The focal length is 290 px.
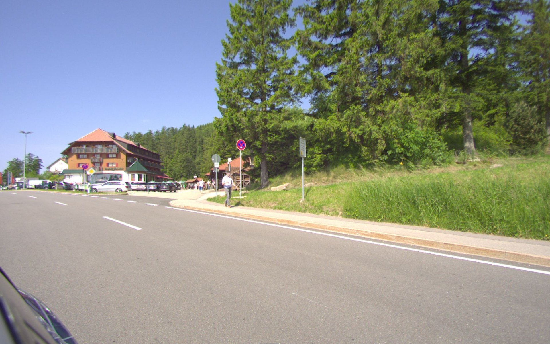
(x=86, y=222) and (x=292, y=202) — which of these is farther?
(x=292, y=202)

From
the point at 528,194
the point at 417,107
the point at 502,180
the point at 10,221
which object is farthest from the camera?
the point at 417,107

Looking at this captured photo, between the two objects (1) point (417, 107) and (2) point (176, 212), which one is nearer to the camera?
(2) point (176, 212)

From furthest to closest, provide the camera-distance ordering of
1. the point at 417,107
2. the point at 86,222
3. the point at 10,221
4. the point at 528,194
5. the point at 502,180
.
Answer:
1. the point at 417,107
2. the point at 10,221
3. the point at 86,222
4. the point at 502,180
5. the point at 528,194

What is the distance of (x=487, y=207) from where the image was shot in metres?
7.49

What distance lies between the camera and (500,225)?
7166 millimetres

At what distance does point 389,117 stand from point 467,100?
4574 mm

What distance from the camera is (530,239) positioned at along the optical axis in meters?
6.58

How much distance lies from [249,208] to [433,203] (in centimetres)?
824

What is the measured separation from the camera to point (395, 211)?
9206mm

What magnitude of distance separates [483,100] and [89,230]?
19.7m

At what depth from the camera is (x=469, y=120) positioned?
18.0 m

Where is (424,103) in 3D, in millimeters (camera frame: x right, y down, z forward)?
(8959, -3835, 16655)

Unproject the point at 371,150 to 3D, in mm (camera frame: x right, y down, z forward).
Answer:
(6106, -1203, 17276)

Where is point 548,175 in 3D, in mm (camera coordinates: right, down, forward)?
(8636, 133, 8898)

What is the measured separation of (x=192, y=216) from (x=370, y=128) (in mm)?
10665

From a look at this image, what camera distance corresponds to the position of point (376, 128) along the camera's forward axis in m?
16.6

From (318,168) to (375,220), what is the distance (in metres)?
10.4

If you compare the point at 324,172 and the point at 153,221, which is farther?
the point at 324,172

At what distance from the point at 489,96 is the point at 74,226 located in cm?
2132

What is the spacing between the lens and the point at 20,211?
1500cm

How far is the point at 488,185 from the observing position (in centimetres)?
814

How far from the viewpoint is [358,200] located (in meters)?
10.4
